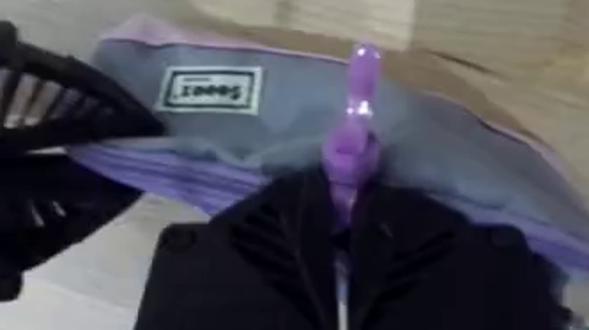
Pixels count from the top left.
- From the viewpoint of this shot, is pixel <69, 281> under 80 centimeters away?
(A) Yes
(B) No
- A
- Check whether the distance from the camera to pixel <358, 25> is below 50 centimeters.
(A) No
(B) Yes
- B
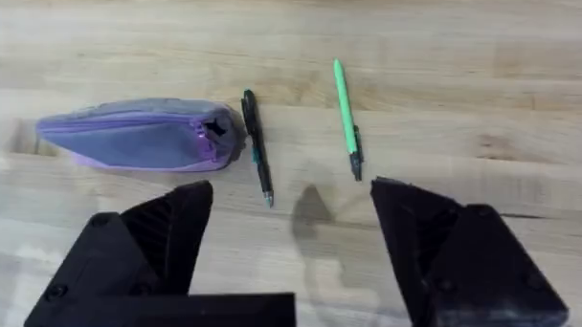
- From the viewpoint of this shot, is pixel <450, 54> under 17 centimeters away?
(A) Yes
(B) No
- B
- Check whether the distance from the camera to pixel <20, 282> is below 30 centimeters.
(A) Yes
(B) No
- B
